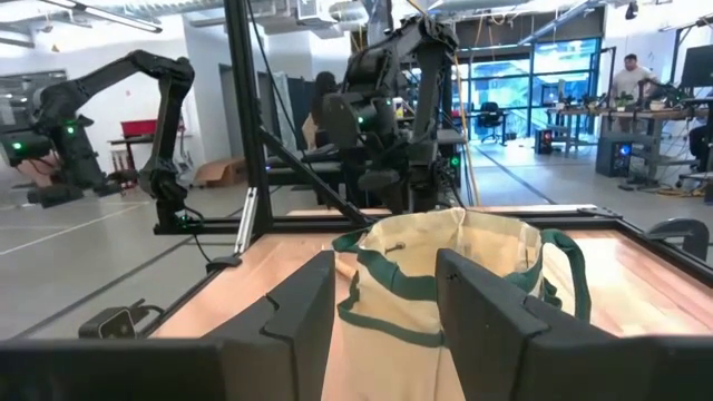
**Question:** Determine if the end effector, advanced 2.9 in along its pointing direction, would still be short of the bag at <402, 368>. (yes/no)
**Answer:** yes

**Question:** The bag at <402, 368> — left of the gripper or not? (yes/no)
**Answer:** no

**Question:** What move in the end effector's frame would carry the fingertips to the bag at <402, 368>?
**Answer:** right: 1.0 in, down: 5.9 in, forward: 4.3 in

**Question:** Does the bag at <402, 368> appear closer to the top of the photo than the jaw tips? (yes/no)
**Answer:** no

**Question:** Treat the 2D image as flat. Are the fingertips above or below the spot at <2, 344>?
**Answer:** above

